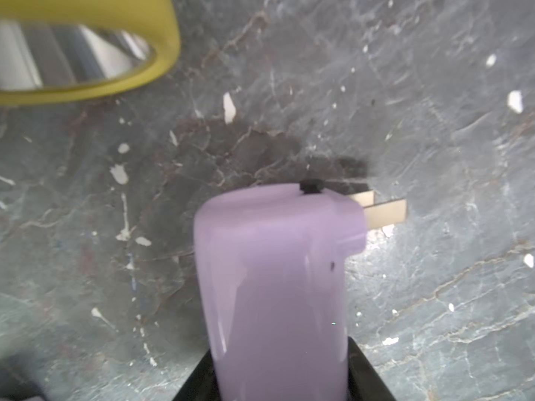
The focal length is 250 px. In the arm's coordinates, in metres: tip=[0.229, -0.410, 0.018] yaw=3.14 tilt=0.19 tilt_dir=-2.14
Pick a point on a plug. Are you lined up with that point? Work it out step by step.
Plug: pixel (384, 211)
Going straight down, the gripper lands at: (282, 352)
Gap right in the image: about 0.034 m
Gap up in the image: about 0.052 m
Image right, in the arm's axes = (cos(yaw), sin(yaw)) = (cos(3.14), sin(3.14)) = (-1.000, 0.002)
Image up, in the arm's axes = (-sin(yaw), cos(yaw)) = (-0.002, -1.000)
Move = gap right * image right + gap up * image up = 0.034 * (-1.000, 0.002) + 0.052 * (-0.002, -1.000) = (-0.034, -0.052) m
New position = tip + move = (0.229, -0.410) + (-0.034, -0.052) = (0.195, -0.462) m
Length of the move = sqrt((-0.034)^2 + (-0.052)^2) = 0.062 m
Lined up (within 0.02 m)? 0.062 >= 0.02, so no
